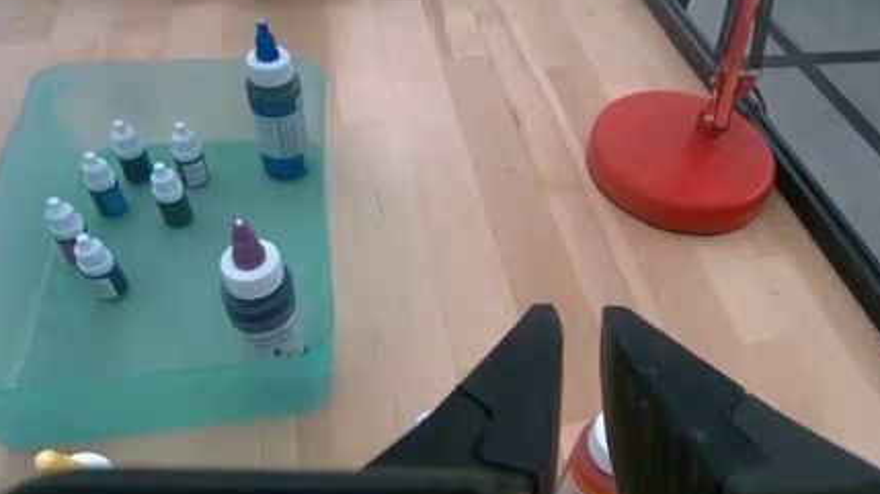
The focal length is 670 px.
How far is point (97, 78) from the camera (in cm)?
44.5
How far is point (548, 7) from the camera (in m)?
0.698
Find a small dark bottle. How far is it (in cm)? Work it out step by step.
Position in the image: (169, 189)
Edges: (156, 162), (182, 225)
Size in pixels = sqrt((182 - 156)^2 + (225 - 162)^2) = 68 px
Physical size: about 4.5 cm
Distance = focal length * physical size / size in pixels = 670 * 4.5 / 68 = 44.3 cm
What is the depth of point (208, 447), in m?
0.347
